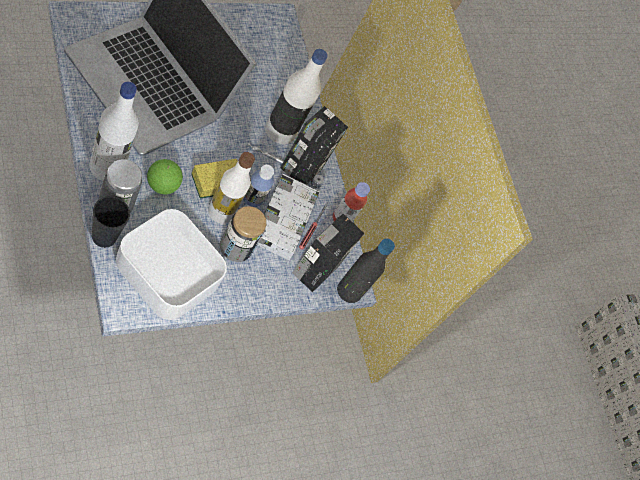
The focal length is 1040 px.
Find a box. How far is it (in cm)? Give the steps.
Position in the image: (313, 146)
Edges: (298, 135), (329, 155)
Size in pixels = sqrt((329 - 298)^2 + (155 - 135)^2) = 37 px
Real size: about 8.2 cm
Distance from the camera = focal length * real size / size in pixels = 1040 * 8.2 / 37 = 230.5 cm
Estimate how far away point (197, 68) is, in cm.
237.4
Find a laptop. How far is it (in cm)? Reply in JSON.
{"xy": [166, 68], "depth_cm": 240.4}
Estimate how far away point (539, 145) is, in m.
3.510
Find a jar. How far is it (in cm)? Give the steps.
Position in the image: (122, 181)
Edges: (104, 177), (139, 189)
Size in pixels = sqrt((139 - 104)^2 + (189 - 177)^2) = 37 px
Real size: about 7.4 cm
Distance from the camera = focal length * real size / size in pixels = 1040 * 7.4 / 37 = 208.0 cm
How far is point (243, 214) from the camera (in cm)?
215.6
